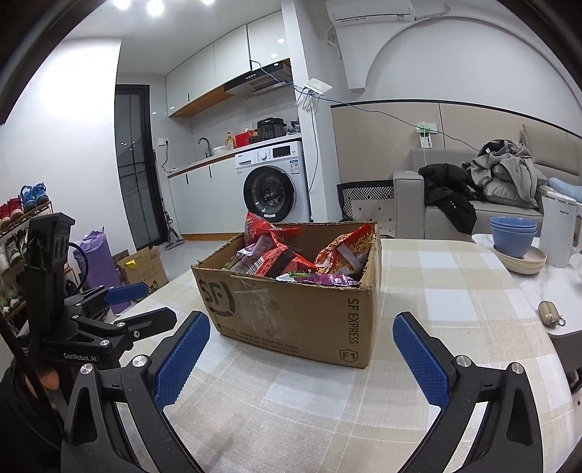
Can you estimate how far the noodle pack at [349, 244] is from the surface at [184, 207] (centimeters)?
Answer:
284 centimetres
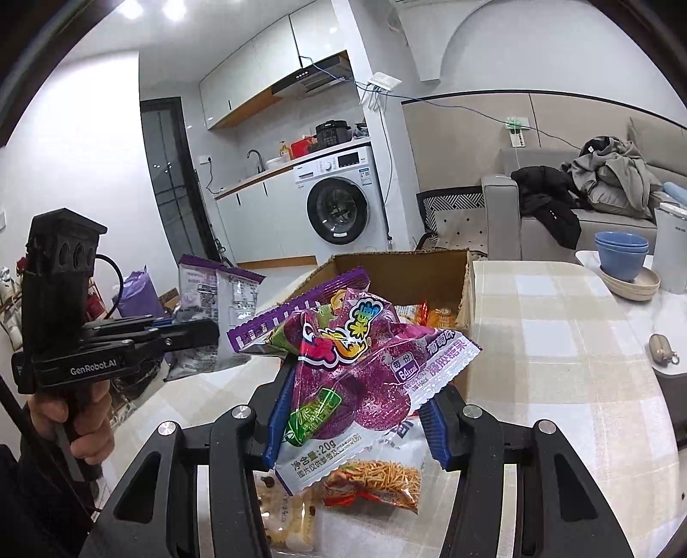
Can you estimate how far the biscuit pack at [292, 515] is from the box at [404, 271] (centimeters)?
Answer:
33 centimetres
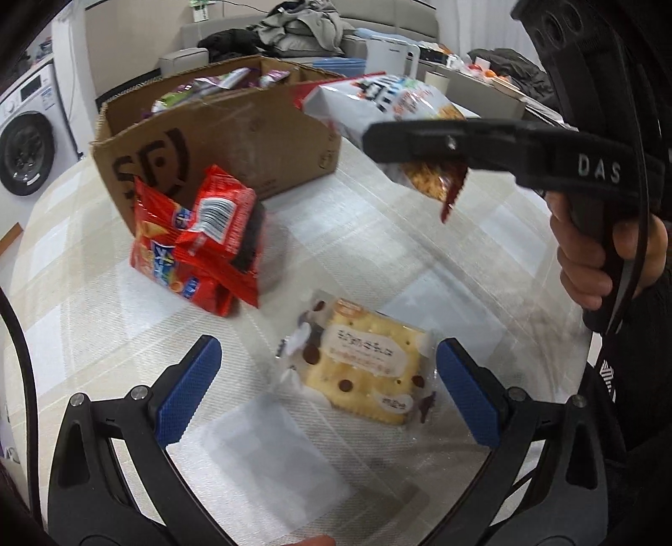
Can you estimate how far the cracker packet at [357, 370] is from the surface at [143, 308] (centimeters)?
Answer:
19 centimetres
